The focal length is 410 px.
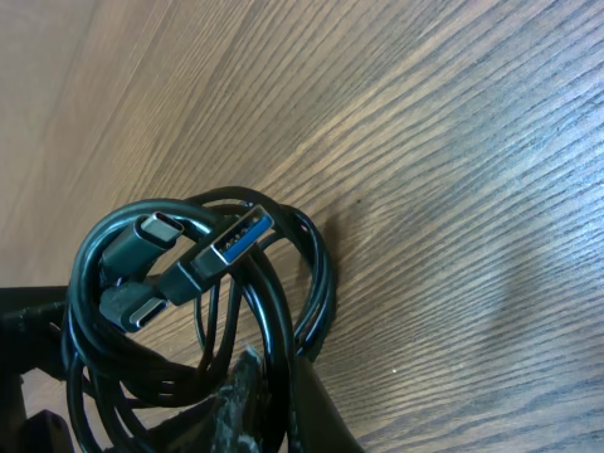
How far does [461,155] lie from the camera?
188 mm

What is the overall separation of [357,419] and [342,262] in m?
0.086

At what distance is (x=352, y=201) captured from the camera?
0.752 ft

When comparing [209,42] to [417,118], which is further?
[209,42]

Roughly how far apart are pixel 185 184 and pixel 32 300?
0.192 meters

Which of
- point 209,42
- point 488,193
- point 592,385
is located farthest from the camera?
point 209,42

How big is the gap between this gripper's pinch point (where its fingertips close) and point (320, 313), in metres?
0.137

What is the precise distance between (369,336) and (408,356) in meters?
0.024

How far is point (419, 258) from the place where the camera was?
0.662ft

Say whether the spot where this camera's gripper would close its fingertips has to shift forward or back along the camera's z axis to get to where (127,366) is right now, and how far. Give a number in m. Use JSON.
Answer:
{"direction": "forward", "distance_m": 0.058}

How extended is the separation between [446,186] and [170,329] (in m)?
0.277

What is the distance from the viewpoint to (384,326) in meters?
0.215

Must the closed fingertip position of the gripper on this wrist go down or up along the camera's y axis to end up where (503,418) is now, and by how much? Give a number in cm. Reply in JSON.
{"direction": "down", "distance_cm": 4.7}

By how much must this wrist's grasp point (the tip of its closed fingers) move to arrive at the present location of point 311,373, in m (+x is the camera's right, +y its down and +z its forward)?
(0.005, -0.005, -0.014)

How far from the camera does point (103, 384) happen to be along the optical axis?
148 mm

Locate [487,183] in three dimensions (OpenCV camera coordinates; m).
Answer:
(0.081, -0.019, 0.180)

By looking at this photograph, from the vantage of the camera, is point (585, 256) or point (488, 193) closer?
point (585, 256)

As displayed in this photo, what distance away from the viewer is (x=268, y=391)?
7.4cm

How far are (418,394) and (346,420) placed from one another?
0.051 meters

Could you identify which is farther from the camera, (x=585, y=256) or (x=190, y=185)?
(x=190, y=185)

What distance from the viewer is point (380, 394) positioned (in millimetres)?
215

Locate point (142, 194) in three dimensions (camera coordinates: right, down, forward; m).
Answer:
(-0.160, -0.032, 0.404)

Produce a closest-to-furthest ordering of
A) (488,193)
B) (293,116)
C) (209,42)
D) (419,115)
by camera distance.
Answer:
(488,193), (419,115), (293,116), (209,42)

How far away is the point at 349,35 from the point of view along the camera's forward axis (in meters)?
0.232

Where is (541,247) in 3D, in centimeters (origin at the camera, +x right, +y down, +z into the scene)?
(9.6, 0.8, 16.6)

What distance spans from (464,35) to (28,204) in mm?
791

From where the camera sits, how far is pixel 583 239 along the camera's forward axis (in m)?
0.157
